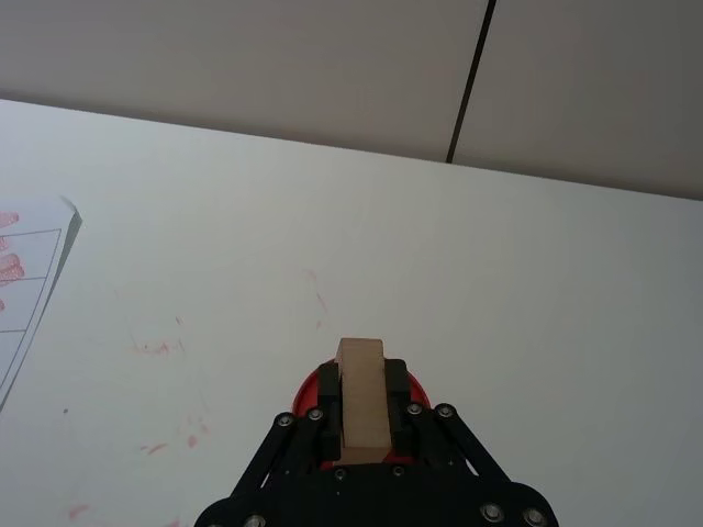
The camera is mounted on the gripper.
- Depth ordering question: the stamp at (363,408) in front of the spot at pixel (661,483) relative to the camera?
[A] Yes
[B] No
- A
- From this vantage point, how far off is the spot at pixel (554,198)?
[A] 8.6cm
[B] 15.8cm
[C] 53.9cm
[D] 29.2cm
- D
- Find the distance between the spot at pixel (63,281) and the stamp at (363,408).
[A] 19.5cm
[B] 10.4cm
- A
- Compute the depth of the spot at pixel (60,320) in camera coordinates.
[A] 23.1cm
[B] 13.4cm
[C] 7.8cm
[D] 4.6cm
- A
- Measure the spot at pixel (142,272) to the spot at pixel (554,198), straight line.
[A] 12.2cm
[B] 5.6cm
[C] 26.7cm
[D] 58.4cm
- C
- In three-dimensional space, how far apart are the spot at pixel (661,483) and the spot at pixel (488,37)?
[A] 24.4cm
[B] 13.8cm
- A
